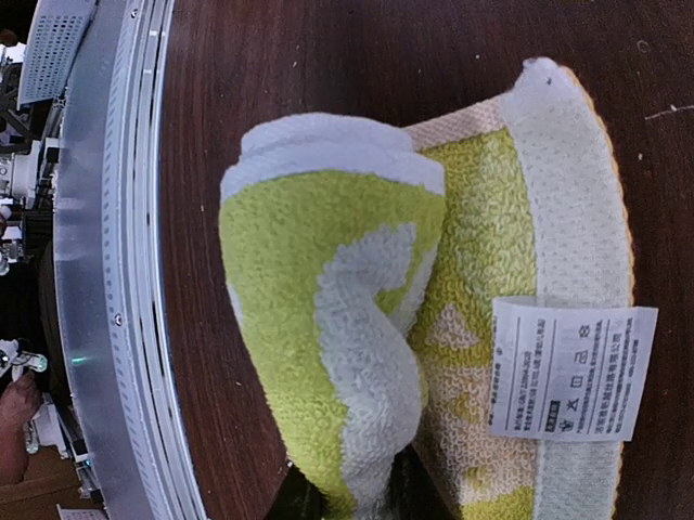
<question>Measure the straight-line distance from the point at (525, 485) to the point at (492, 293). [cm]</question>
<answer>4.6 cm</answer>
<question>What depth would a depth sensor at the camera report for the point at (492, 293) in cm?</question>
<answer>7.2 cm</answer>
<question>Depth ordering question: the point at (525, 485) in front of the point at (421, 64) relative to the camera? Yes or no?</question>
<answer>yes</answer>
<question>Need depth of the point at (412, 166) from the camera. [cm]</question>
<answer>7.1 cm</answer>
